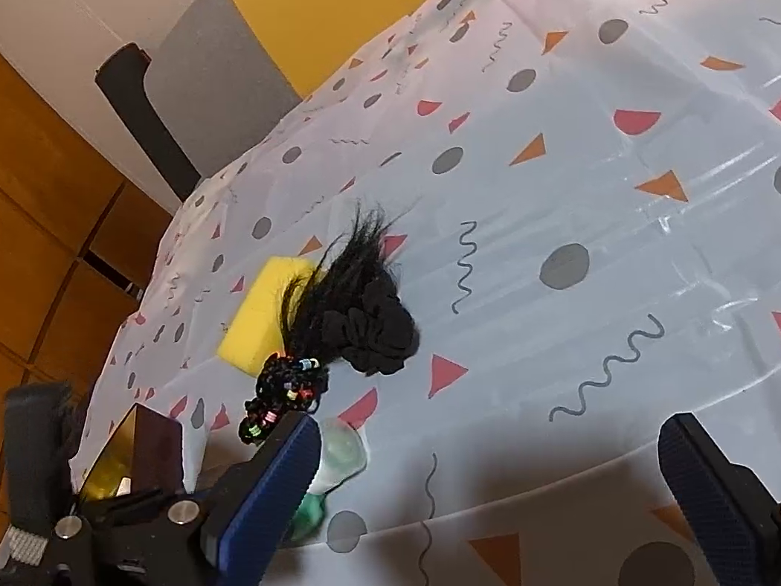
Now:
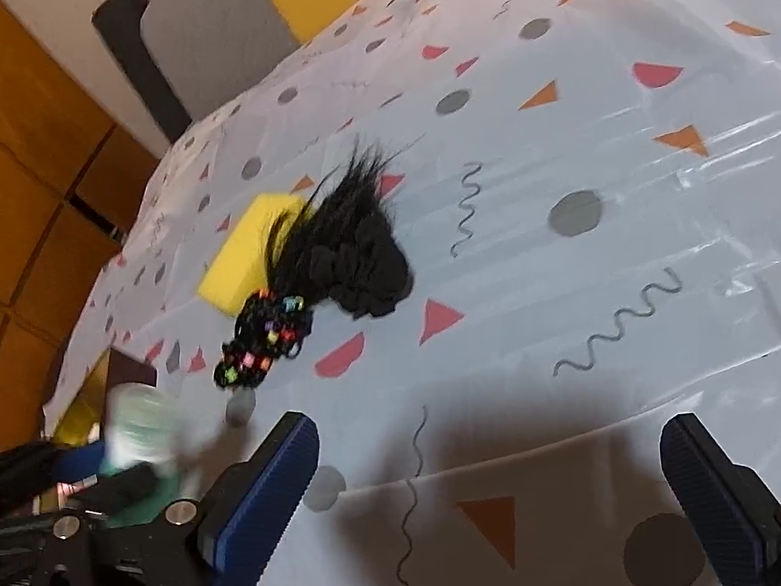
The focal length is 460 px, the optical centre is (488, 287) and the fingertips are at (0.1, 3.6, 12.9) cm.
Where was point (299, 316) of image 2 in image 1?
[315, 374]
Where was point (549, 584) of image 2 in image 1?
out of view
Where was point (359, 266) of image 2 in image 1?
[368, 328]
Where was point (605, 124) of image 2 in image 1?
[590, 175]
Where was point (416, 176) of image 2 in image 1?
[417, 236]
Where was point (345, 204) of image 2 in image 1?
[351, 268]
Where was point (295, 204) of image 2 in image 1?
[305, 268]
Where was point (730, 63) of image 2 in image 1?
[705, 103]
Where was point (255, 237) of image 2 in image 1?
[270, 300]
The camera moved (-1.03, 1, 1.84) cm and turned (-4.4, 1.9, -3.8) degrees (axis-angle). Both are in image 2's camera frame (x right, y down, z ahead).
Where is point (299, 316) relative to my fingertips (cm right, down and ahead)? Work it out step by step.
Same point in image 1: (315, 374)
Lens distortion: too large to triangulate
Estimated depth ≈ 26.3 cm
Right of the camera ≈ -11.5 cm
Down from the camera ≈ 1.8 cm
Offset = (right, down, depth) − fingertips = (-11.5, 1.8, 26.3) − (0.1, 3.6, 12.9) = (-11.6, -1.8, 13.4) cm
Between the fingers? no
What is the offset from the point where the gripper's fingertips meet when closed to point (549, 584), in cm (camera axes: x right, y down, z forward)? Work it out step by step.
Same point in image 1: out of view, so can't triangulate
Estimated depth ≈ 14.7 cm
Right of the camera ≈ 2.3 cm
Down from the camera ≈ 11.3 cm
Offset = (right, down, depth) − fingertips = (2.3, 11.3, 14.7) − (0.1, 3.6, 12.9) = (2.2, 7.7, 1.8) cm
Between the fingers? no
